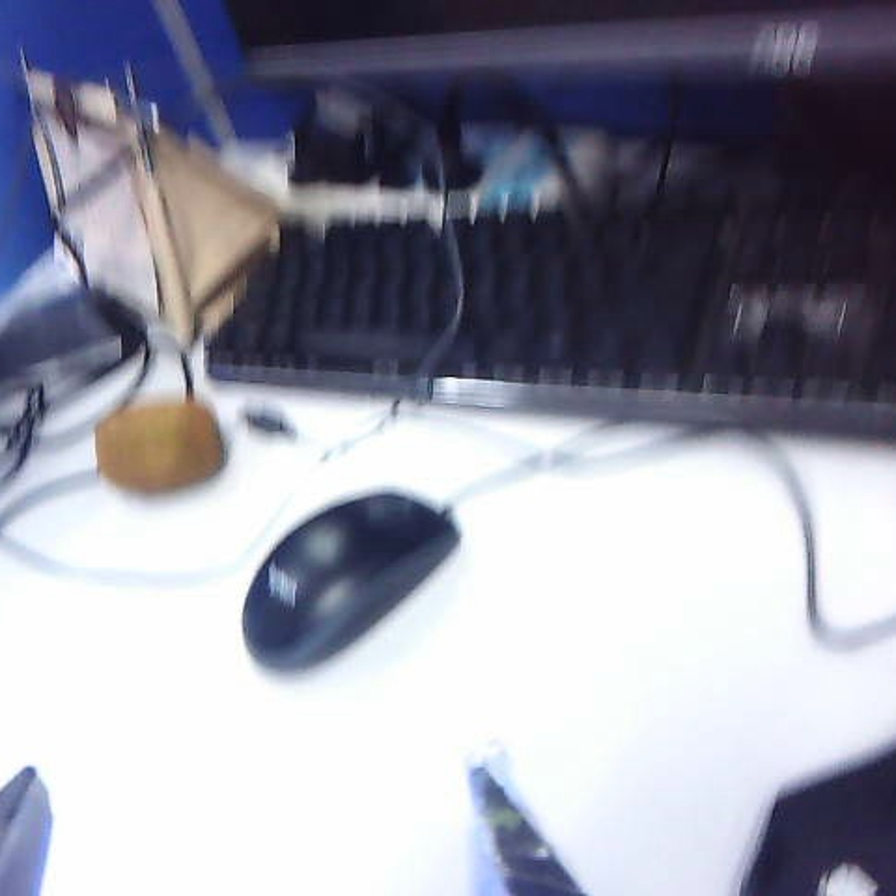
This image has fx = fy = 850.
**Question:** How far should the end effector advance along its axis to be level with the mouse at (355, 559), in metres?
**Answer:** ~0.219 metres.

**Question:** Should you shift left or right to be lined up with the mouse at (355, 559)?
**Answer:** Right.

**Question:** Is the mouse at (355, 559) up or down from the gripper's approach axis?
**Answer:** Down.

